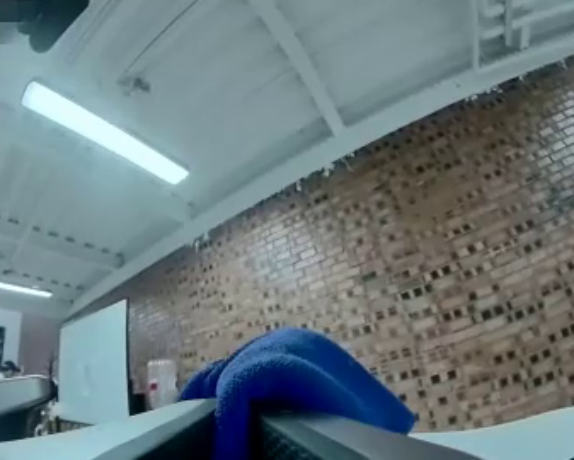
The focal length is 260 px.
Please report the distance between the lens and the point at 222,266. 2.46 meters
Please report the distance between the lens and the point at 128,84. 1.37 meters
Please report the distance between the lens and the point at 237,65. 1.88 meters
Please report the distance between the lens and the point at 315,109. 2.45 meters
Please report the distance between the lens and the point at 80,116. 1.29 meters
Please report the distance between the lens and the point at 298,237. 2.19 meters
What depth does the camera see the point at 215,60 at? 1.79 meters
